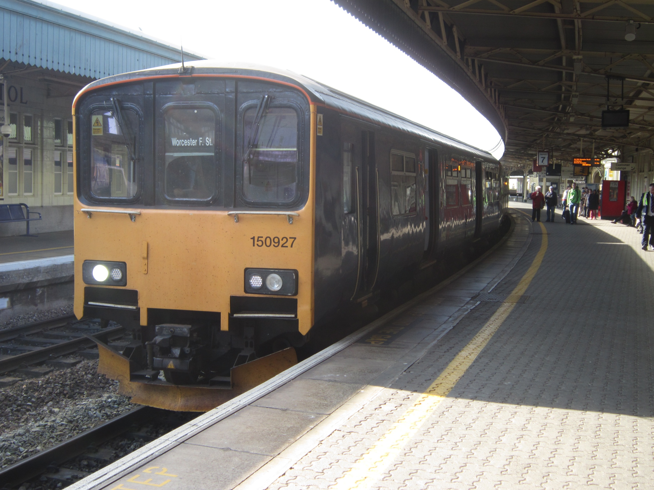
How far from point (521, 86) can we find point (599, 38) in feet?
18.3

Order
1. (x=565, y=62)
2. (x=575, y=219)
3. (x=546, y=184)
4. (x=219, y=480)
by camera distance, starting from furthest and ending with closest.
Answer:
(x=546, y=184)
(x=575, y=219)
(x=565, y=62)
(x=219, y=480)

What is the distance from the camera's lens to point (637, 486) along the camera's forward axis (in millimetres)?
3299

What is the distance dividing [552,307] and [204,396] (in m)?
5.02

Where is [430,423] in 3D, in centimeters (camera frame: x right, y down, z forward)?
(68, 118, 414)

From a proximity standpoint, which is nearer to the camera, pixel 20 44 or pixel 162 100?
pixel 162 100

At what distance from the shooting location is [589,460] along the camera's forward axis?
11.8 ft

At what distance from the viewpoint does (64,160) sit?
17.6m

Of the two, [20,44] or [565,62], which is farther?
[565,62]

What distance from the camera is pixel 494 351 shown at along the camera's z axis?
19.8 feet

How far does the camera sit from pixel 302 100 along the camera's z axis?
5234 mm

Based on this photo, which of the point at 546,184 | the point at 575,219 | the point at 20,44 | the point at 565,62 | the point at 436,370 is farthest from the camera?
the point at 546,184

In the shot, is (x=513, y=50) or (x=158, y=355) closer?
(x=158, y=355)

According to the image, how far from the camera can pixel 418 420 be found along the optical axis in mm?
4176

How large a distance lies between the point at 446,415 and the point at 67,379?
441 centimetres

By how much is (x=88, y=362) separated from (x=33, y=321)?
283 centimetres

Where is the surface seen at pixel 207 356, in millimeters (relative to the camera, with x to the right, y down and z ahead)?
(-1073, 1002, 5621)

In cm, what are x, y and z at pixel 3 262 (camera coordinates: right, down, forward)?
(-580, 32, 1120)

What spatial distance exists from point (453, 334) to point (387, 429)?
2.87 m

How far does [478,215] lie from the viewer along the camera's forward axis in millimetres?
14453

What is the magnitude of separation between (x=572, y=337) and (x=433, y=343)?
163cm

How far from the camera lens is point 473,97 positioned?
16.6m

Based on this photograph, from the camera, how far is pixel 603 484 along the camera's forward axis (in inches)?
129
